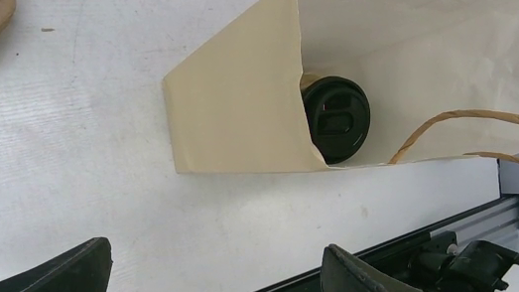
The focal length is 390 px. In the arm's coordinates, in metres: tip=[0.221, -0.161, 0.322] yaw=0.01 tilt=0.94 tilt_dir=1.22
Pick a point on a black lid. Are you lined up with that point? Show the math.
Black lid: pixel (336, 121)
Spot straight below the gripper: (102, 210)
Offset right in the picture ≈ 0.211 m
Offset up in the picture ≈ 0.095 m
Picture right, in the arm's axes = (cos(yaw), sin(yaw)) = (cos(0.01), sin(0.01)) = (1.000, 0.010)
Picture up, in the arm's axes = (-sin(yaw), cos(yaw)) = (-0.010, 1.000)
Move = offset right × picture right + offset up × picture up = 0.211 × (1.000, 0.010) + 0.095 × (-0.010, 1.000) = (0.210, 0.097) m
New position = tip + move = (0.221, -0.161) + (0.210, 0.097) = (0.431, -0.064) m
Distance to move = √(0.210² + 0.097²) = 0.231 m
Lined up (within 0.02 m)? 0.231 ≥ 0.02, so no
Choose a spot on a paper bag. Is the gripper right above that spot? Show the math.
Paper bag: pixel (239, 111)
Spot straight below the gripper: (102, 210)
Offset right in the picture ≈ 0.070 m
Offset up in the picture ≈ 0.080 m
Picture right, in the arm's axes = (cos(yaw), sin(yaw)) = (cos(0.01), sin(0.01)) = (1.000, 0.010)
Picture up, in the arm's axes = (-sin(yaw), cos(yaw)) = (-0.010, 1.000)
Move = offset right × picture right + offset up × picture up = 0.070 × (1.000, 0.010) + 0.080 × (-0.010, 1.000) = (0.069, 0.081) m
New position = tip + move = (0.221, -0.161) + (0.069, 0.081) = (0.290, -0.080) m
Distance to move = √(0.069² + 0.081²) = 0.106 m
Lined up (within 0.02 m)? 0.106 ≥ 0.02, so no
